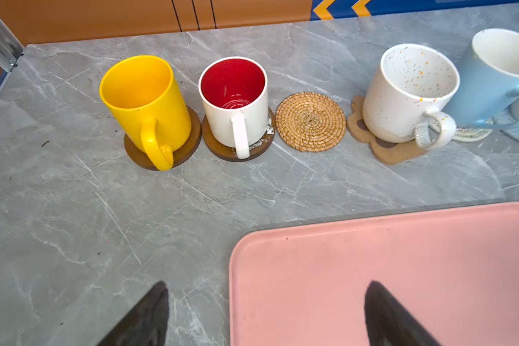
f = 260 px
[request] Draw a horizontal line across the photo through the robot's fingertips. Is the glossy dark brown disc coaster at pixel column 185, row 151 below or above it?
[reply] The glossy dark brown disc coaster at pixel column 185, row 151 appears above the robot's fingertips in the photo.
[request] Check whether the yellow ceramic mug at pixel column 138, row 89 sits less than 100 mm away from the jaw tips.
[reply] no
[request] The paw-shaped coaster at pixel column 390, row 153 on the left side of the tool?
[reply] no
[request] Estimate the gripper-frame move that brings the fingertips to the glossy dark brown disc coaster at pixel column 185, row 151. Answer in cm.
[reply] Go 11.0 cm to the left, 7.8 cm down and 26.3 cm forward.
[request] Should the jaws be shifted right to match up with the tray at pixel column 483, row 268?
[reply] yes
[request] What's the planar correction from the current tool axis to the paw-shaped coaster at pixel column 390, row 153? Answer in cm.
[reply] The sideways and vertical offset from the gripper's axis to the paw-shaped coaster at pixel column 390, row 153 is 17.7 cm to the right and 7.9 cm down.
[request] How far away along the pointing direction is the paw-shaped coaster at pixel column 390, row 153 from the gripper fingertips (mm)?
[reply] 258 mm along the approach axis.
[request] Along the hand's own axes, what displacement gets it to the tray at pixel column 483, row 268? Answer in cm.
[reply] Using the gripper's own axes, the move from the fingertips to the tray at pixel column 483, row 268 is 24.3 cm to the right, 15.3 cm down and 13.8 cm forward.
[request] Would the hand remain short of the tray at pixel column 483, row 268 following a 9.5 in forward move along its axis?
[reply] no
